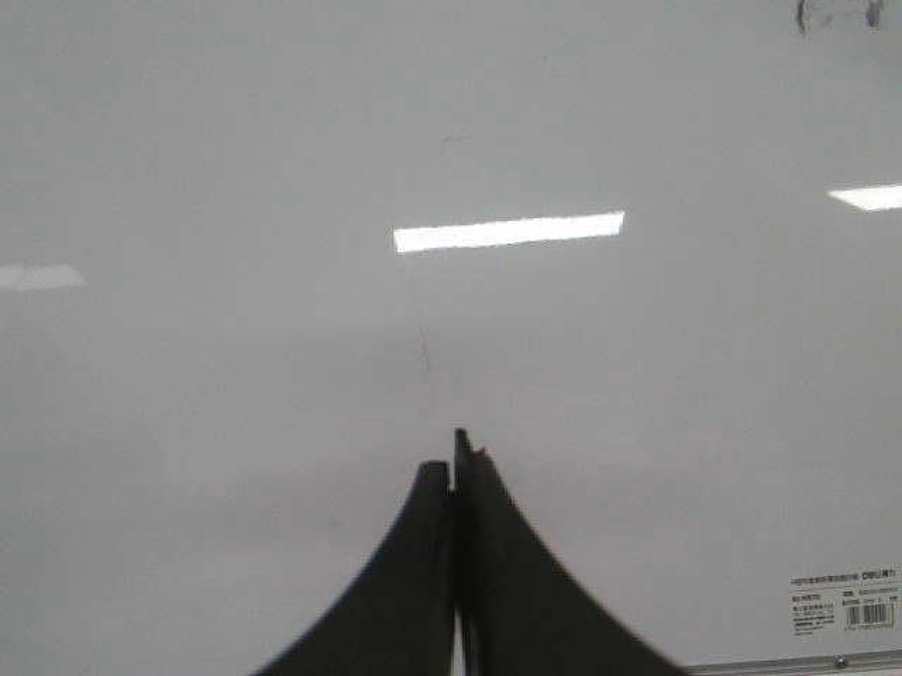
Estimate depth: the small printed label at pixel (843, 603). No need to be exact. Answer in a sentence.
From the viewpoint of this photo, the small printed label at pixel (843, 603) is 0.32 m away.
Estimate depth: the board at pixel (212, 141). No need to be exact. Answer in a sentence.
From the viewpoint of this photo, the board at pixel (212, 141) is 0.32 m away.
teleop check: sideways distance from claw to the board at pixel (212, 141)? No need to be exact. Answer in a sentence.
To be in line with the board at pixel (212, 141), the fingertips should slide 0.11 m left.
vertical distance from gripper axis to the small printed label at pixel (843, 603) (tool frame)? No need to be exact. Answer in a sentence.
The gripper-frame vertical offset from the gripper line to the small printed label at pixel (843, 603) comes out to 0.16 m down.
